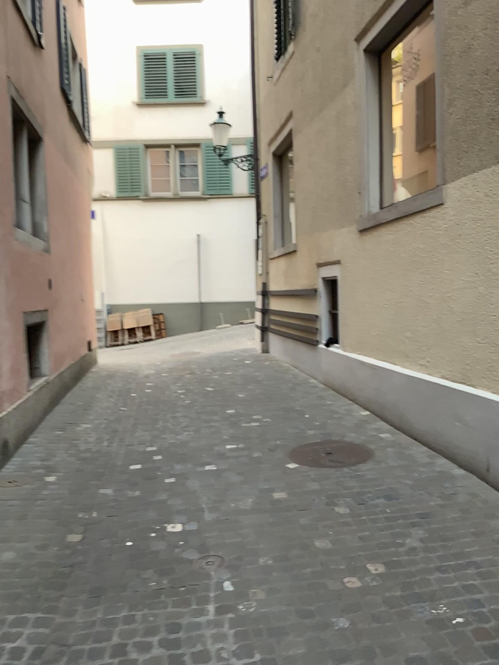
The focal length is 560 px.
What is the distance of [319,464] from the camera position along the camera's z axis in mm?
4359

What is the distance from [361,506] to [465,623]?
1211 mm

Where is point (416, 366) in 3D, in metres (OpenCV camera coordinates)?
(1.45, 0.31, 4.88)

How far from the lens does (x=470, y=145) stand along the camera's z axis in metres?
3.95

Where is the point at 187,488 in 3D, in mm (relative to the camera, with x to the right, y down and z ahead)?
(-457, 1139, 4020)

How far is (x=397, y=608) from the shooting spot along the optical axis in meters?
2.49

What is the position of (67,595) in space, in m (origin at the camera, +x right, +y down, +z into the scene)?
(-0.89, 1.28, 2.71)

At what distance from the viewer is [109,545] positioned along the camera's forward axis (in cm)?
319

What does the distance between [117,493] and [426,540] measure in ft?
6.91

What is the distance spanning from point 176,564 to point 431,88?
417cm

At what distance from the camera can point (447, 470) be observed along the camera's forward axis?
4.10 m

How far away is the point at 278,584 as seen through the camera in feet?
8.93

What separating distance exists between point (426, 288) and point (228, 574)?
2853mm

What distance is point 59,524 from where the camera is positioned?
3.44 meters

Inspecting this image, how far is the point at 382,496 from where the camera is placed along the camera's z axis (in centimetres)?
368

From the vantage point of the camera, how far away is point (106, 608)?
2.59 meters
